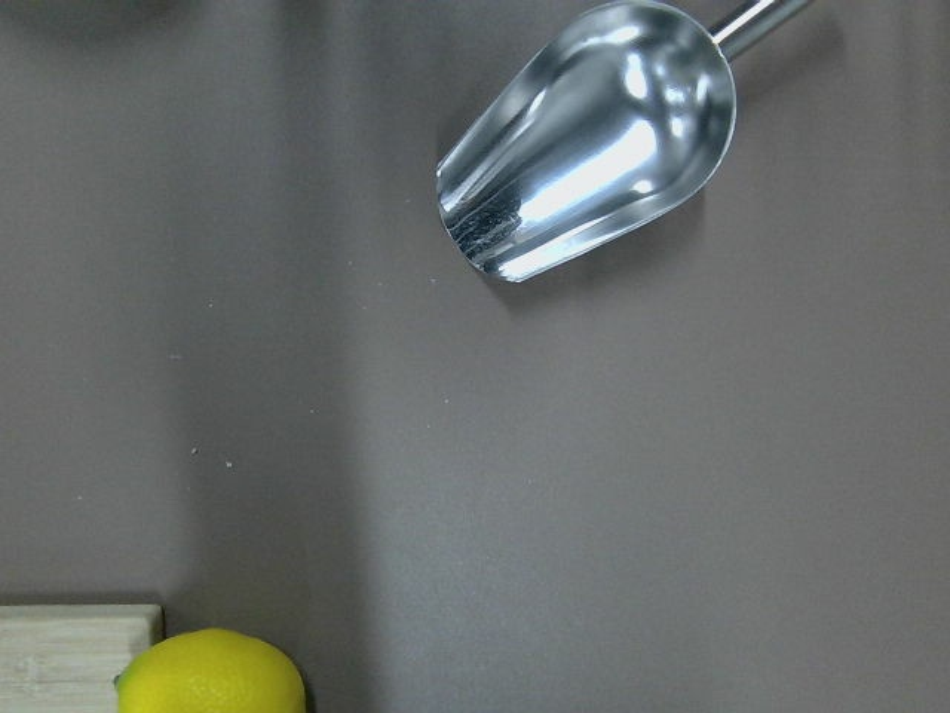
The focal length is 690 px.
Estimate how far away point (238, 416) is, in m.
0.355
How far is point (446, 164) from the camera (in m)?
0.339
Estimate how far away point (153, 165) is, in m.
0.346
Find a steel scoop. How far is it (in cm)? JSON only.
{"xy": [615, 122], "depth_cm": 32.2}
